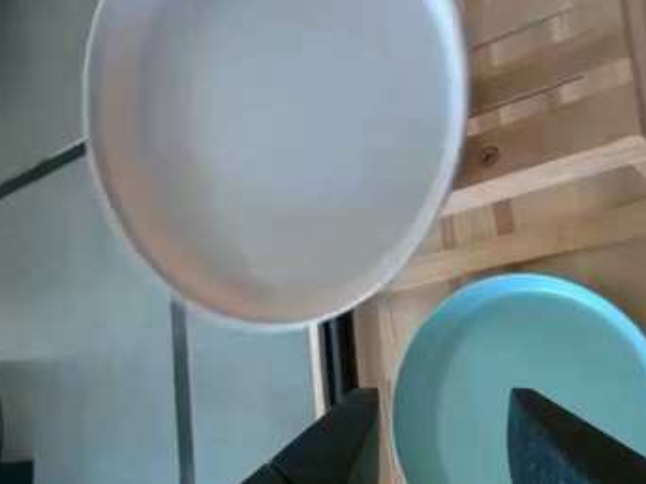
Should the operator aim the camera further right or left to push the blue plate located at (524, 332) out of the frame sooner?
left

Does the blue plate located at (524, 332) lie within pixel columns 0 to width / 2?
no

